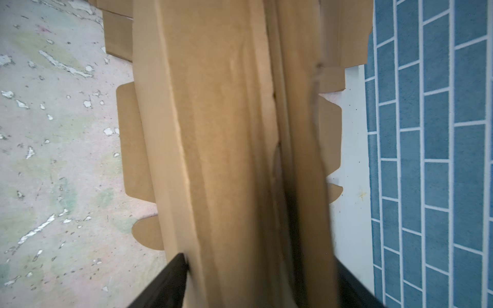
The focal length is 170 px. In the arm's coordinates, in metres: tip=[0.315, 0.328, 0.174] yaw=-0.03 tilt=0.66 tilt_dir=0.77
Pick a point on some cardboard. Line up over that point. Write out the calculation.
Cardboard: at (117, 23)
Going straight down, the gripper lands at: (192, 199)
Offset right in the image ≈ -0.079 m
Offset up in the image ≈ 0.189 m
Image right, in the arm's axes = (cos(yaw), sin(yaw)) = (cos(-0.03), sin(-0.03)) = (1.000, -0.030)
Image up, in the arm's axes = (-sin(yaw), cos(yaw)) = (0.030, 1.000)
Move = offset right * image right + offset up * image up = -0.079 * (1.000, -0.030) + 0.189 * (0.030, 1.000) = (-0.073, 0.191) m
New position = tip + move = (0.315, 0.328) + (-0.073, 0.191) = (0.242, 0.519) m
Distance to move = sqrt((-0.073)^2 + 0.191^2) = 0.204 m
Already lined up (within 0.02 m)? 0.204 >= 0.02, so no
